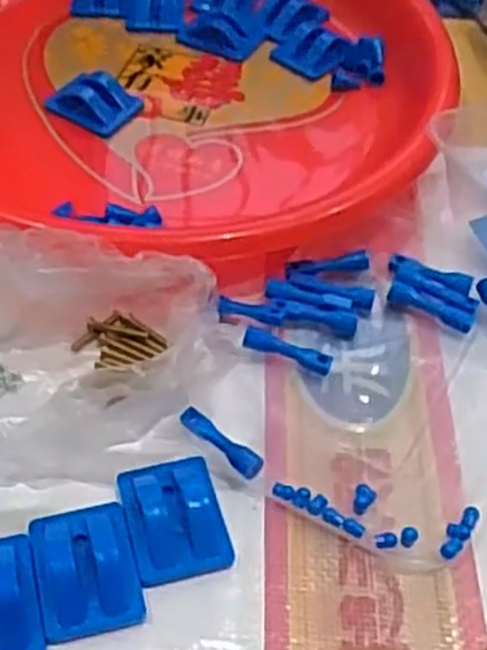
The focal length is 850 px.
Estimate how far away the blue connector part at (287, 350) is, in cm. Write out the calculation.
Edge pixels: (243, 334), (331, 367)
Physical size ≈ 3.8 cm
Size in pixels = √((331 - 243)² + (367 - 334)²) = 94 px
Distance from the camera = focal length × physical size / size in pixels = 850 × 3.8 / 94 = 34.4 cm
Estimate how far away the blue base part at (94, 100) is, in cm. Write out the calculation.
Edge pixels: (66, 82), (121, 128)
Physical size ≈ 3.8 cm
Size in pixels = √((121 - 66)² + (128 - 82)²) = 72 px
Distance from the camera = focal length × physical size / size in pixels = 850 × 3.8 / 72 = 44.9 cm
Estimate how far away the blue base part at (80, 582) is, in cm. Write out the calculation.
Edge pixels: (71, 511), (98, 634)
Physical size ≈ 4.3 cm
Size in pixels = √((98 - 71)² + (634 - 511)²) = 126 px
Distance from the camera = focal length × physical size / size in pixels = 850 × 4.3 / 126 = 29.0 cm
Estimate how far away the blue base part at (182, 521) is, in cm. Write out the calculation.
Edge pixels: (160, 464), (190, 578)
Physical size ≈ 4.2 cm
Size in pixels = √((190 - 160)² + (578 - 464)²) = 118 px
Distance from the camera = focal length × physical size / size in pixels = 850 × 4.2 / 118 = 30.3 cm
